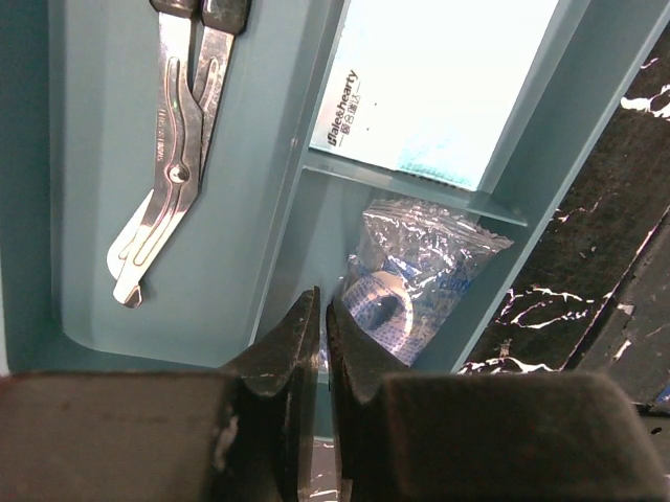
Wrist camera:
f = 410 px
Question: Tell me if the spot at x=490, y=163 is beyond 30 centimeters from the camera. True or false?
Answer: False.

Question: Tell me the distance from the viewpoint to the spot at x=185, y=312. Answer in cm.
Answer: About 16.0 centimeters.

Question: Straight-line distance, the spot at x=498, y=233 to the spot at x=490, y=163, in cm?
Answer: About 2.4 centimeters.

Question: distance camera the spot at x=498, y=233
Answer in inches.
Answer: About 5.5 inches.

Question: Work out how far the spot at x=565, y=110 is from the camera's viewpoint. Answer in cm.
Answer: About 12.3 centimeters.

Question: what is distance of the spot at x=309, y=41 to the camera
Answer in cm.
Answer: About 11.8 centimeters.

